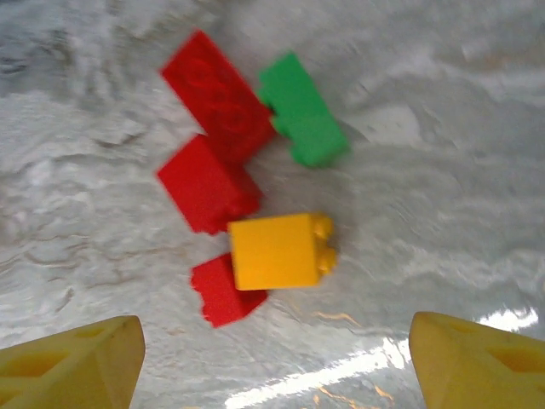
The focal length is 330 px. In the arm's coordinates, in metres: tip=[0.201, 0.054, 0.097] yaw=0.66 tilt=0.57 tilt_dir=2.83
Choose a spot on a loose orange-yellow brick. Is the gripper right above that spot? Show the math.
Loose orange-yellow brick: pixel (281, 251)
Spot straight below the gripper: (331, 276)
Gap right in the image ≈ -0.016 m
Gap up in the image ≈ 0.016 m
Image right, in the arm's axes = (cos(yaw), sin(yaw)) = (cos(0.66), sin(0.66)) = (0.790, 0.613)
Image up, in the arm's axes = (-sin(yaw), cos(yaw)) = (-0.613, 0.790)
Move = gap right * image right + gap up * image up = -0.016 * (0.790, 0.613) + 0.016 * (-0.613, 0.790) = (-0.022, 0.003) m
Target = tip + move = (0.201, 0.054) + (-0.022, 0.003) = (0.179, 0.057) m
Distance to move = sqrt((-0.022)^2 + 0.003^2) = 0.022 m
Lined up (within 0.02 m)? 0.022 >= 0.02, so no
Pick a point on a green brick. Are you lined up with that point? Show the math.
Green brick: pixel (299, 109)
Spot straight below the gripper: (331, 276)
Gap right in the image ≈ -0.006 m
Gap up in the image ≈ 0.078 m
Image right, in the arm's axes = (cos(yaw), sin(yaw)) = (cos(0.66), sin(0.66)) = (0.790, 0.613)
Image up, in the arm's axes = (-sin(yaw), cos(yaw)) = (-0.613, 0.790)
Move = gap right * image right + gap up * image up = -0.006 * (0.790, 0.613) + 0.078 * (-0.613, 0.790) = (-0.053, 0.058) m
Target = tip + move = (0.201, 0.054) + (-0.053, 0.058) = (0.148, 0.112) m
Distance to move = sqrt((-0.053)^2 + 0.058^2) = 0.079 m
Lined up (within 0.02 m)? 0.079 >= 0.02, so no
